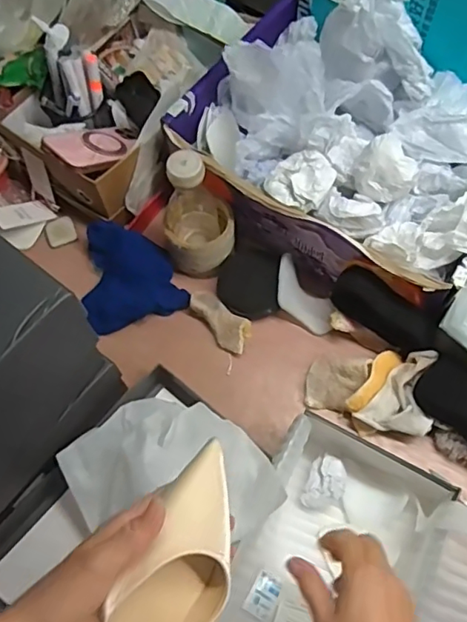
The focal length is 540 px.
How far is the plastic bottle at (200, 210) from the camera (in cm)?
66.4
